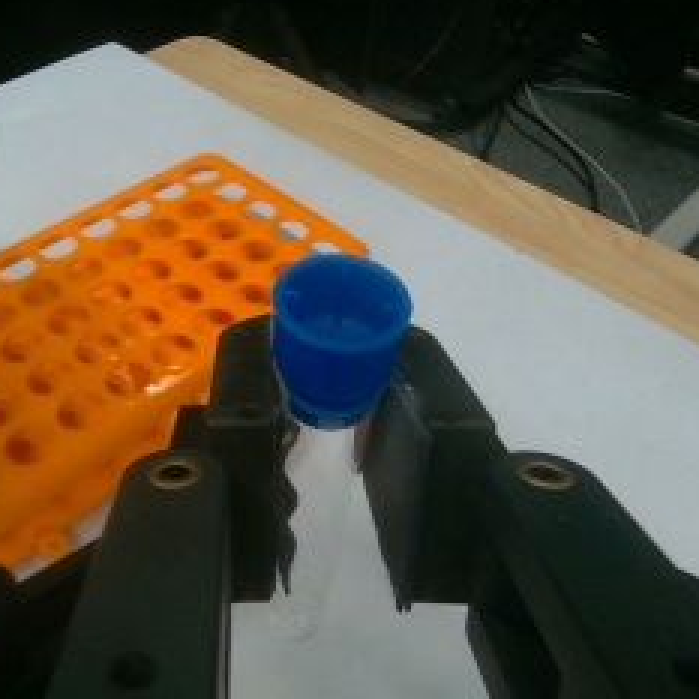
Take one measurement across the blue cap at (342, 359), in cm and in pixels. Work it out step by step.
True size ≈ 2.2 cm
Edge pixels: (342, 256), (342, 424)
Size in pixels = 424 - 256 = 168 px
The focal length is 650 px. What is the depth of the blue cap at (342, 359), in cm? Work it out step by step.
Depth = focal length × true size / size in pixels = 650 × 2.2 / 168 = 8.5 cm
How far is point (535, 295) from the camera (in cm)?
35.6
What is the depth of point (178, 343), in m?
0.274
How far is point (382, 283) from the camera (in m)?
0.077
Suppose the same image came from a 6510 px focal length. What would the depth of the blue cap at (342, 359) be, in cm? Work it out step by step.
Depth = focal length × true size / size in pixels = 6510 × 2.2 / 168 = 85.3 cm
